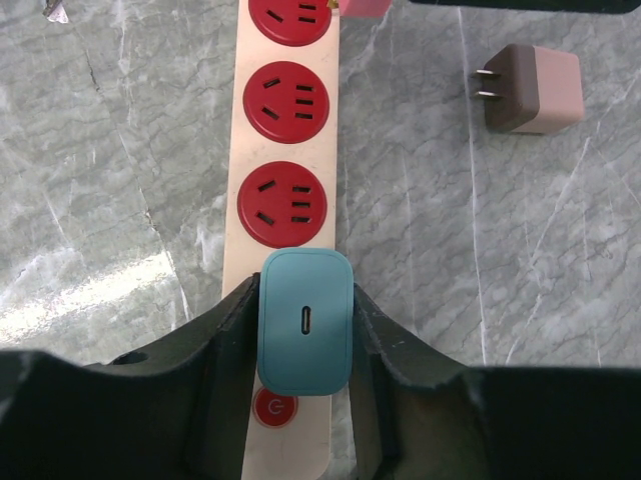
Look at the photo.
If this image were a map with north pointing up, which of the teal charger plug or the small red button near (274, 410) would lie further north?
1: the teal charger plug 2: the small red button
=> 1
Using screen coordinates where y increases downward, is the dy needed to move a cursor from the small red button near (274, 410) to the teal charger plug negative or positive?
1: positive 2: negative
=> 2
